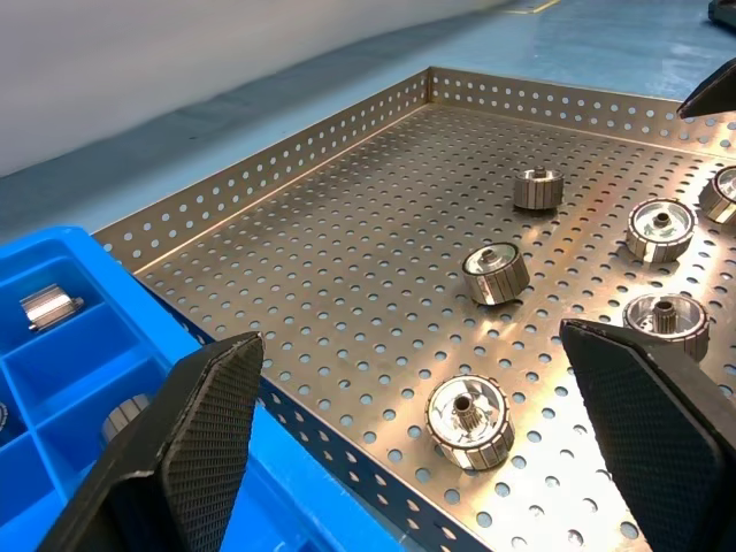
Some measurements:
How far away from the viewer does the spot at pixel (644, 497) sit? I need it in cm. 7.4cm
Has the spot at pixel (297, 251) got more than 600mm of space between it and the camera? no
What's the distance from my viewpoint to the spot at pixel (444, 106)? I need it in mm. 542mm
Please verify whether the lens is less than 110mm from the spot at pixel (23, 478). no
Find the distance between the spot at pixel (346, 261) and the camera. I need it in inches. 13.1in
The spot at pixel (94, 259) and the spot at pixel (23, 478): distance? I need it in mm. 106mm
